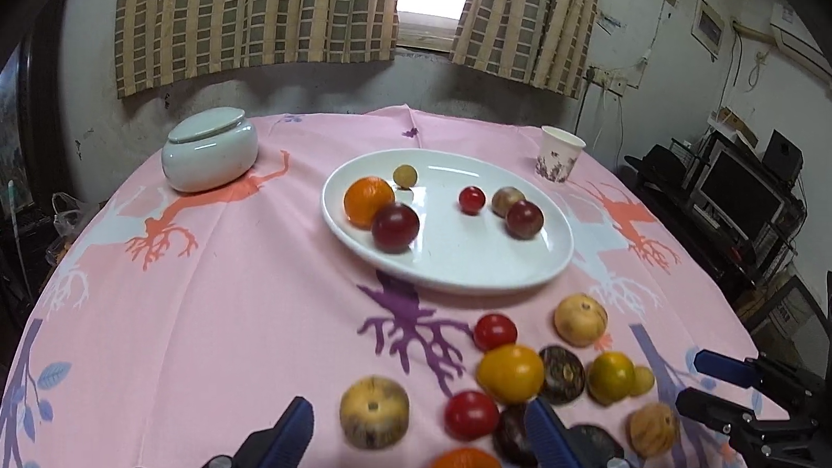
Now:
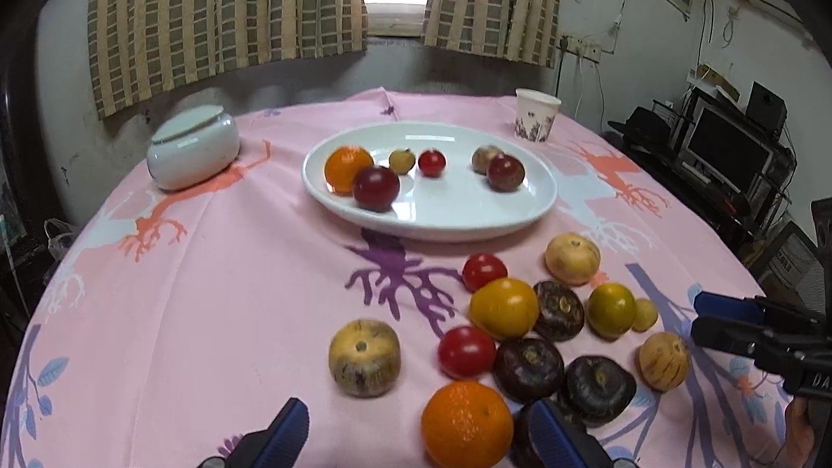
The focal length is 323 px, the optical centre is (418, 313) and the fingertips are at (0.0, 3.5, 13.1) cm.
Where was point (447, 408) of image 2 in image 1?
out of view
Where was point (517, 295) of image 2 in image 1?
[525, 364]
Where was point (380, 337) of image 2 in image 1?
[392, 398]
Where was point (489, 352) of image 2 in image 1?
[492, 419]
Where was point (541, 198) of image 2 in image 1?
[557, 254]
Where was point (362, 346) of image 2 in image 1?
[374, 406]
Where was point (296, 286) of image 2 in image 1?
[308, 325]
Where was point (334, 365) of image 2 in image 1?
[345, 422]
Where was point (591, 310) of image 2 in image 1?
[592, 377]
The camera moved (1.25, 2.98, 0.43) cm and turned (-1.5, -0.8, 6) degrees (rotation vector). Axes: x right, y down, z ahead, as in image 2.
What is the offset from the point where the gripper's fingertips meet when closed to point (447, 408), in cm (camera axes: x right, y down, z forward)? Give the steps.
In image 1: out of view, so can't triangulate
Depth ≈ 13.6 cm
Right of the camera = (x − centre x) × depth / focal length = (447 − 418) × 13.6 / 323 = 1.2 cm
Down from the camera = (y − centre y) × depth / focal length = (408 − 313) × 13.6 / 323 = 4.0 cm
From the fingertips = (right, down, depth) − fingertips = (1.2, 4.0, 13.6) − (0.0, 3.5, 13.1) = (1.2, 0.5, 0.5) cm
Between the fingers? yes
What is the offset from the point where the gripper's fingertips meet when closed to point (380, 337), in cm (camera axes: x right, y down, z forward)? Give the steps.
In image 1: (392, 398)
Lens distortion: small
Corrected for the turn = (392, 398) rotated by (1.5, 0.8, -6) degrees = (405, 391)
Disparity in y = 391 − 337 = 54 px
Pixels from centre = 391 − 313 = 78 px
Depth = (focal length × move down − pixels from centre × move ahead) / disparity = (323 × 2.98 − 78 × 0.43) / 54 = (962.54 − 33.54) / 54 = 929 / 54 = 17.2 cm
Right of the camera = (x − centre x) × depth / focal length = (380 − 418) × 17.2 / 323 = -2.0 cm
Down from the camera = (y − centre y) × depth / focal length = (337 − 313) × 17.2 / 323 = 1.3 cm
From the fingertips = (right, down, depth) − fingertips = (-2.0, 1.3, 17.2) − (0.0, 3.5, 13.1) = (-2.0, -2.2, 4.1) cm
Between the fingers? no
